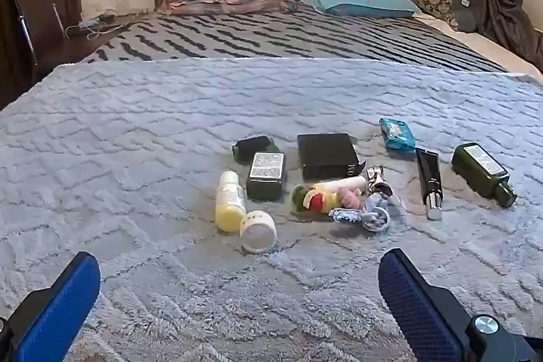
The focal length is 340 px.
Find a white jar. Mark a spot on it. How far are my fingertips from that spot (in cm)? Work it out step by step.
Where the fingertips would meet: at (242, 246), depth ≈ 13.1 cm
White jar: at (258, 231), depth ≈ 30.6 cm
Ahead = object depth − fingertip depth = 30.6 − 13.1 = 17.5 cm
Right of the fingertips ≈ 1.5 cm
Down from the fingertips ≈ 3.2 cm
Straight-line distance = √(ahead² + right² + down²) = √(17.5² + 1.5² + 3.2²) = 17.9 cm
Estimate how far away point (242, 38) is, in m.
1.117
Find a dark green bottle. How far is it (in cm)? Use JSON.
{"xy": [482, 173], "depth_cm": 34.7}
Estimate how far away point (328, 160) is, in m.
0.406
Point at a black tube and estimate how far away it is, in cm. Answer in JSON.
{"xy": [431, 182], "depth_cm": 35.7}
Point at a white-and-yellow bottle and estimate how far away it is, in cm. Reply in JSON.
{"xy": [229, 201], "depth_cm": 33.5}
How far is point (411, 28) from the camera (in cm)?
132.9
